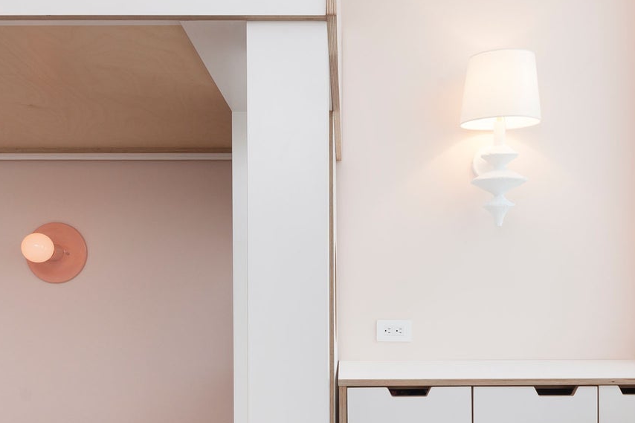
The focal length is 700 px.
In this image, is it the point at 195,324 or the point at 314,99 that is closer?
the point at 314,99

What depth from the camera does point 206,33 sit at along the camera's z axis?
3.69 ft

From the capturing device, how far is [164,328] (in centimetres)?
242

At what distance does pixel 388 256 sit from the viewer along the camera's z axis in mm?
2339

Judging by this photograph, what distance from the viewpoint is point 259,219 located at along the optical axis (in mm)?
1048

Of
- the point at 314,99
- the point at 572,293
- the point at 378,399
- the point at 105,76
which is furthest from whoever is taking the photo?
the point at 572,293

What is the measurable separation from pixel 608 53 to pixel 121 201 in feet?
5.70

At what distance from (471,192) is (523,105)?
0.33m

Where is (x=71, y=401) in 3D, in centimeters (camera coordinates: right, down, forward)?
(-87, 68, 240)

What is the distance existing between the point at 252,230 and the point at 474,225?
1.45 m

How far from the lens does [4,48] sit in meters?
1.29

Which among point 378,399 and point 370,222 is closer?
point 378,399

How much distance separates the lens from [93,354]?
7.95 ft

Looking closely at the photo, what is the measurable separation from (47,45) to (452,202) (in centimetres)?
145

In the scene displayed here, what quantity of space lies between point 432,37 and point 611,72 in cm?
61

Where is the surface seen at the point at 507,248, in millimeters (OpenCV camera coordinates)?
(644, 133, 2341)

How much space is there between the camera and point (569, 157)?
237 centimetres

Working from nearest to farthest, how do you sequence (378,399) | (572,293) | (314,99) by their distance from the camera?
(314,99) < (378,399) < (572,293)

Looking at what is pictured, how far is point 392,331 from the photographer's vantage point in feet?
7.55

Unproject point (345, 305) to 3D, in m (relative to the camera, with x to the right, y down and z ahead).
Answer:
(0.10, 0.32, 2.32)

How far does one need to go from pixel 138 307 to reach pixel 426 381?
3.76 feet

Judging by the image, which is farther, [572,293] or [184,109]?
[572,293]

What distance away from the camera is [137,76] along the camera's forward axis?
4.93 feet
